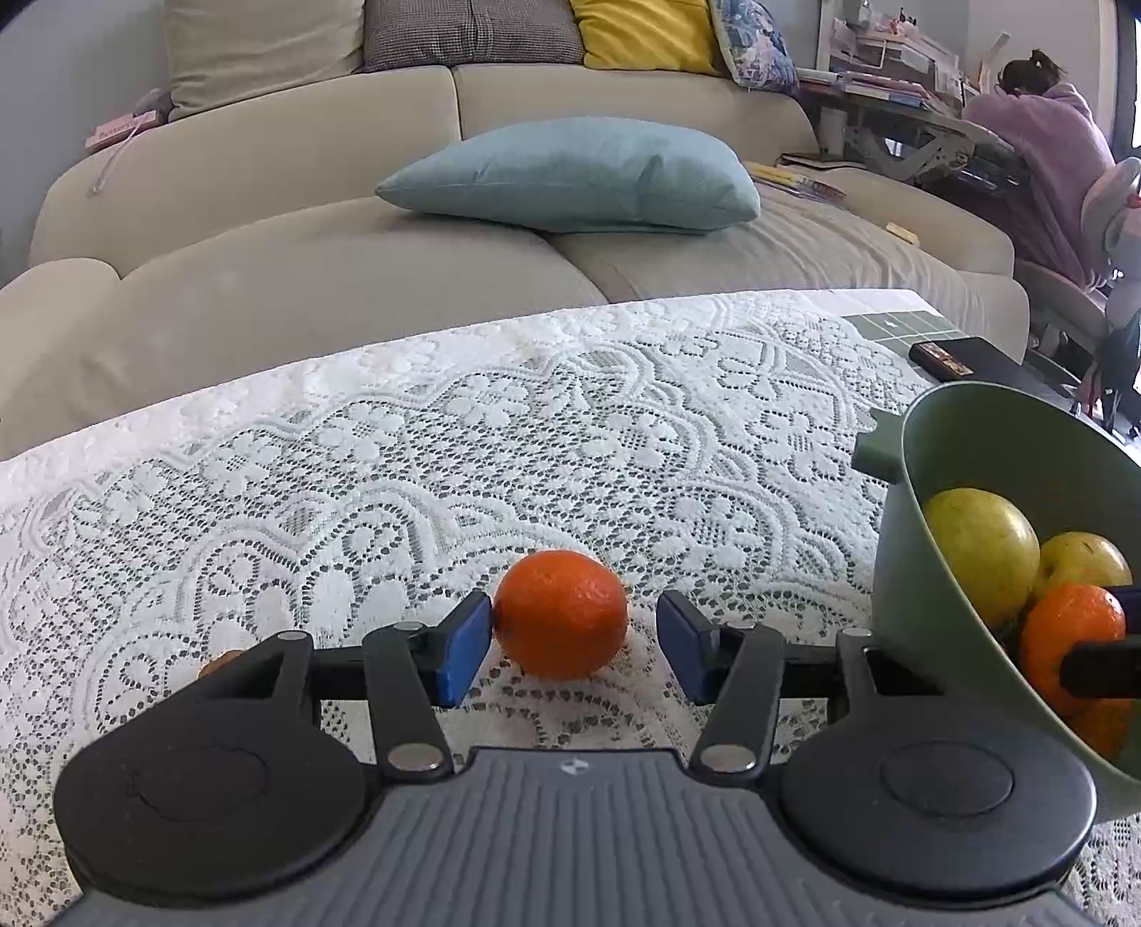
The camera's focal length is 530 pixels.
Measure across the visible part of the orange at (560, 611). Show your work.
Actual size ≈ 4.2 cm
Edge pixels: (557, 549), (564, 681)
Size in the image = √((564 - 557)² + (681 - 549)²) = 132 px
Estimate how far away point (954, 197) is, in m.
1.07
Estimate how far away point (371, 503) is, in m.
0.24
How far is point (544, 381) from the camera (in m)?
0.32
